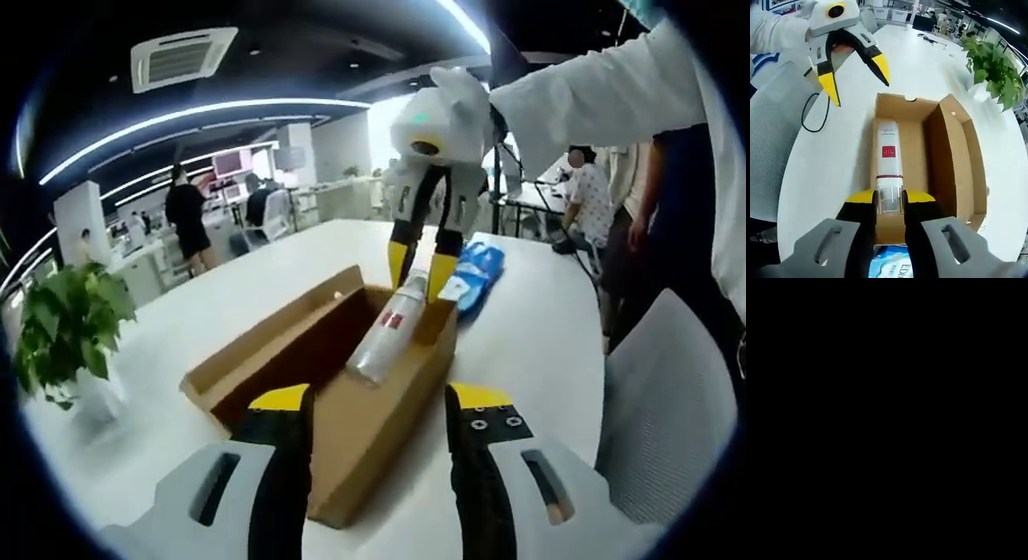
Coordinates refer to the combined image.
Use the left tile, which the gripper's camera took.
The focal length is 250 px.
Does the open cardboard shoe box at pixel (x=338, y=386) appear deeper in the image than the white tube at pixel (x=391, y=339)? yes
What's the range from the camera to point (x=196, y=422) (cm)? 24.1 cm
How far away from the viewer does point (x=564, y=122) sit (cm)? 16.5 cm
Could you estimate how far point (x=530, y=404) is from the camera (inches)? 9.4 in
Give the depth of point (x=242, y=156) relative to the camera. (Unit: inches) 103.5 in
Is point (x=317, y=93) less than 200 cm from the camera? no
